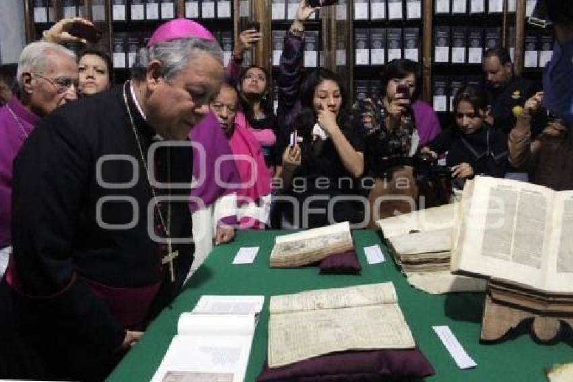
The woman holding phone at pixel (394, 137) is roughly 0.3 m across.
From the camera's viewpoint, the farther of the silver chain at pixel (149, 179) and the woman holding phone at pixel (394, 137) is the woman holding phone.
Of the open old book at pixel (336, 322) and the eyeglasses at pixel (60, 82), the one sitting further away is the eyeglasses.
